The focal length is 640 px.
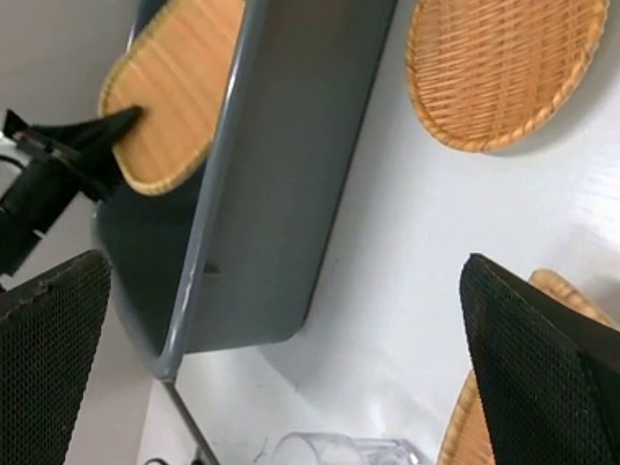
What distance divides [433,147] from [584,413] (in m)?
0.430

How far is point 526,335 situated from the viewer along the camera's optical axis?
10.5 cm

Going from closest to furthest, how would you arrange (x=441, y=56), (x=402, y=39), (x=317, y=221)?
(x=441, y=56) < (x=402, y=39) < (x=317, y=221)

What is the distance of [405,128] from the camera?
1.736 ft

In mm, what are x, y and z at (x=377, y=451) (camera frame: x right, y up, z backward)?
(50, -159, -482)

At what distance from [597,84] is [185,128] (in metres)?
0.359

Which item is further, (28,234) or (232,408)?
(232,408)

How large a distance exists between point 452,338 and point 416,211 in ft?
0.340

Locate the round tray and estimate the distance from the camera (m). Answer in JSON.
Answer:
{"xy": [509, 20], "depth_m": 0.428}

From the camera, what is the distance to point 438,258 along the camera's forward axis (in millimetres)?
485

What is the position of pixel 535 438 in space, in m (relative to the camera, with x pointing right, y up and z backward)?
(0.035, -0.032, -0.101)

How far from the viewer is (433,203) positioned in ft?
1.621

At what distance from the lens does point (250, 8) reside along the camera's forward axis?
462 mm

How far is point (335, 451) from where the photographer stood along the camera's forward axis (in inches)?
18.31

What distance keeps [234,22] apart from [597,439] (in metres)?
0.570

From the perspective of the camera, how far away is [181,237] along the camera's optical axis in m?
0.786

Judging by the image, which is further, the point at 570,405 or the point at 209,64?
the point at 209,64

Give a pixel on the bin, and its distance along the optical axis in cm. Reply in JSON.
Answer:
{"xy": [263, 57], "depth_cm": 48.4}

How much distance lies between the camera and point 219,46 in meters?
0.597
